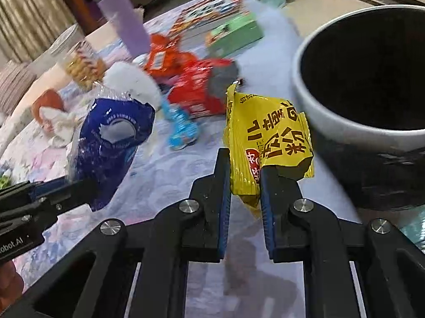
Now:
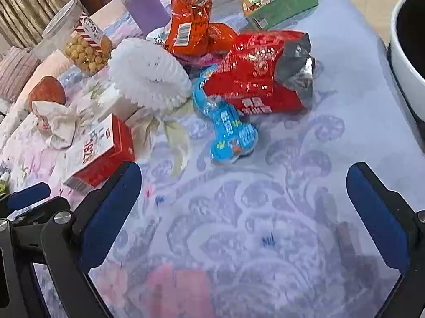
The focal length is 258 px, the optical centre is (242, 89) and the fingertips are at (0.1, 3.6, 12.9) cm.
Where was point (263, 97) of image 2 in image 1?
[204, 104]
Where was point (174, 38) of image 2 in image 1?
[151, 63]
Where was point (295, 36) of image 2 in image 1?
[225, 63]
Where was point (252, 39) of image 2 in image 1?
[196, 64]
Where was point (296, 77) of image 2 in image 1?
[226, 91]
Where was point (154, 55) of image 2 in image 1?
[134, 77]
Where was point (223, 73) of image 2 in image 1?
[178, 88]
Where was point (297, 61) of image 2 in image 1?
[228, 80]
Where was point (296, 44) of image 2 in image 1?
[226, 68]
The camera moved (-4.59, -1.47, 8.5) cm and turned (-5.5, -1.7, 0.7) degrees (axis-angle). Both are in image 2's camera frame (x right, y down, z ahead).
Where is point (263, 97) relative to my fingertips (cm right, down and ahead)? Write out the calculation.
Match in image 1: (204, 104)
Lens distortion: small
Corrected for the turn = (204, 104) rotated by (5.5, 1.7, -0.7) degrees = (212, 80)
Parallax in x = 212 - 263 = -51 px
Pixels from centre = 212 - 242 = -30 px
Depth = (focal length * move right - pixels from centre * move ahead) / parallax = (258 * (-4.59) - (-30) * 8.5) / (-51) = (-1184.22 - (-255)) / (-51) = -929.22 / (-51) = 18.2 cm
Right of the camera = (x - centre x) * depth / focal length = (263 - 242) * 18.2 / 258 = 1.5 cm
Down from the camera = (y - centre y) * depth / focal length = (97 - 89) * 18.2 / 258 = 0.6 cm
Offset = (right, down, depth) - fingertips = (1.5, 0.6, 18.2) - (0.1, 3.6, 12.9) = (1.4, -3.0, 5.3) cm
Between the fingers? no
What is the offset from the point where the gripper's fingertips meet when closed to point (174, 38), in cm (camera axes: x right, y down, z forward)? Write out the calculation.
Match in image 1: (151, 63)
Lens distortion: too large to triangulate
Depth ~ 25.4 cm
Right of the camera ~ -6.9 cm
Down from the camera ~ -5.3 cm
Offset = (right, down, depth) - fingertips = (-6.9, -5.3, 25.4) - (0.1, 3.6, 12.9) = (-7.0, -8.9, 12.5) cm
Between the fingers? no
